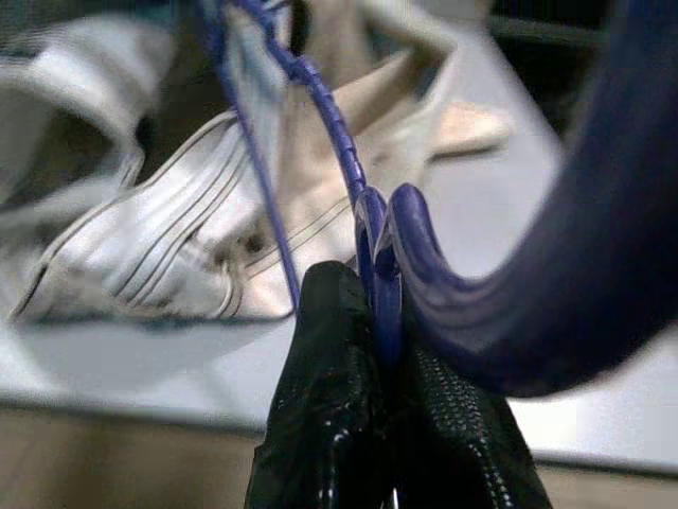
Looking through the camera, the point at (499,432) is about 6.0 cm away.
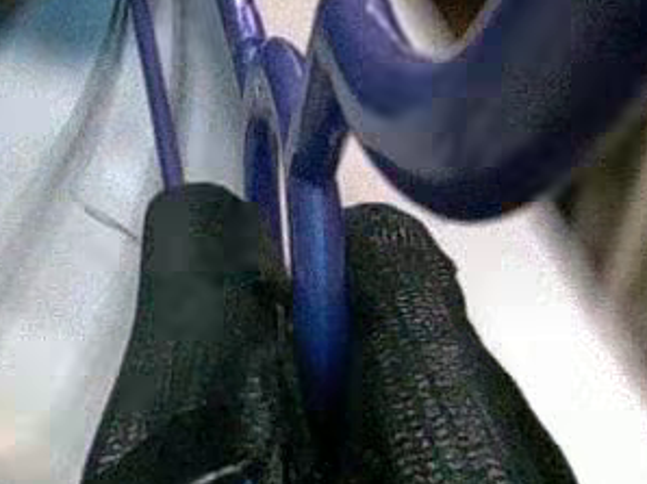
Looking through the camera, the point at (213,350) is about 6.6 cm away.
